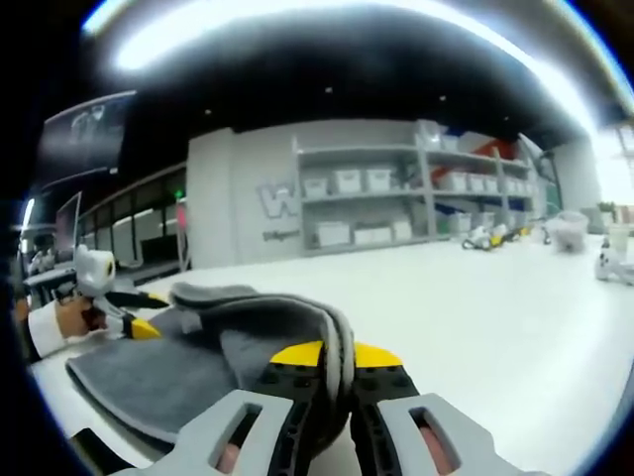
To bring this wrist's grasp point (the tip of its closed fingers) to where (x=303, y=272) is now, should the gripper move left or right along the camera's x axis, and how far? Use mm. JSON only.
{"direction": "left", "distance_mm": 102}

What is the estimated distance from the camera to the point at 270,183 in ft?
9.05

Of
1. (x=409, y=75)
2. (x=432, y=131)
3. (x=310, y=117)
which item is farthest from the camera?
(x=310, y=117)

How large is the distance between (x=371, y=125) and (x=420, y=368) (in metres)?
3.38

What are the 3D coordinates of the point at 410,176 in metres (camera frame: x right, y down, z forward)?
(1.194, -1.056, 2.852)

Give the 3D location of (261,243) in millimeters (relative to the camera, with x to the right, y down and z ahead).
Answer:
(-941, -52, 2780)

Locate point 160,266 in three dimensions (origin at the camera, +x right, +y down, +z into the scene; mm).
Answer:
(-2152, 241, 2047)

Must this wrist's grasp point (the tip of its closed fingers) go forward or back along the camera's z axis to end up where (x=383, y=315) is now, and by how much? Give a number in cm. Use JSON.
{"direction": "forward", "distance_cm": 16.1}

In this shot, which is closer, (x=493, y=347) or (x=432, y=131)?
(x=493, y=347)

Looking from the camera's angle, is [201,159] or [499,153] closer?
[201,159]

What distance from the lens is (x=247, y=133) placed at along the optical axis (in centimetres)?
268.2

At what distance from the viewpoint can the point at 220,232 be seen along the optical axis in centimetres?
252.6

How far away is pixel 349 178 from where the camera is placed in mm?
2164

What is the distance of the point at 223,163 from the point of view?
248.2 centimetres

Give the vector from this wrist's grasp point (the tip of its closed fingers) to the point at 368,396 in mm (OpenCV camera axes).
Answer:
(3, 1, -63)

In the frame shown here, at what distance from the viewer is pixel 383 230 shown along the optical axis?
2.53 m

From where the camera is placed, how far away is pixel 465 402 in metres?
0.10

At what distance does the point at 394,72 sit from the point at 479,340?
9.221 feet

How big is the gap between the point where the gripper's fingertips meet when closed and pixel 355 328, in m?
0.14

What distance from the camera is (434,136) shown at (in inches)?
90.28

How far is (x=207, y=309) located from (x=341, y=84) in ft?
9.26

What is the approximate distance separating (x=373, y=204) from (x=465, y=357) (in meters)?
2.84

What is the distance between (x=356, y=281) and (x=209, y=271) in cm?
82.1

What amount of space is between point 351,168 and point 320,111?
97.7cm

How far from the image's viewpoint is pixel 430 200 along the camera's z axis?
2.24 meters

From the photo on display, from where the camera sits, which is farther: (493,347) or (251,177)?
(251,177)

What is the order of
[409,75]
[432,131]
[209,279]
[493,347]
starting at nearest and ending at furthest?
[493,347] < [209,279] < [409,75] < [432,131]
